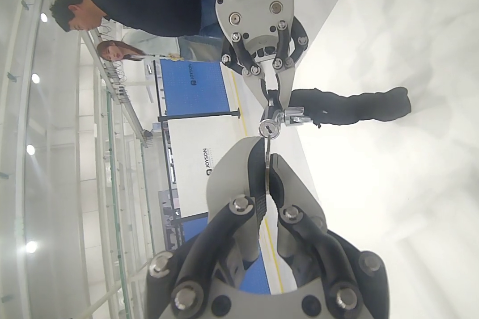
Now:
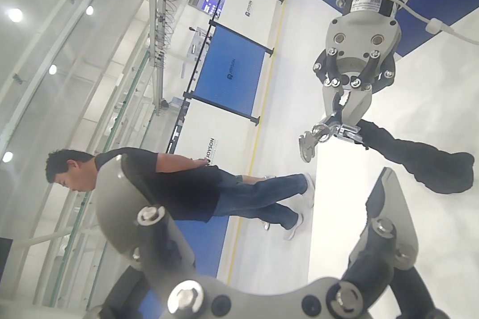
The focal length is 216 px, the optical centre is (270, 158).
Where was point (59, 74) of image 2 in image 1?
[39, 151]
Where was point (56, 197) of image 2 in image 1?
[93, 261]
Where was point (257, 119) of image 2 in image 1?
[237, 111]
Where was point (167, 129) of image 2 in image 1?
[161, 155]
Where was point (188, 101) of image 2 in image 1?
[166, 123]
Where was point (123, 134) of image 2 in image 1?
[124, 178]
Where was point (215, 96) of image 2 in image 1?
[189, 107]
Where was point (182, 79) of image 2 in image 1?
[152, 103]
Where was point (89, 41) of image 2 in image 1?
[49, 108]
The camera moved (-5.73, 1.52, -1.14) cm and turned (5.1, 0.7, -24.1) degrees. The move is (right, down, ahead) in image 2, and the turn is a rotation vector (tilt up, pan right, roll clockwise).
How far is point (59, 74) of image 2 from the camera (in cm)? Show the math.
Match in image 1: (39, 151)
Lens distortion: too large to triangulate
Depth ≈ 393.0 cm
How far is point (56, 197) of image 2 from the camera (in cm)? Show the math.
Match in image 1: (93, 261)
Lens distortion: too large to triangulate
Depth ≈ 405.3 cm
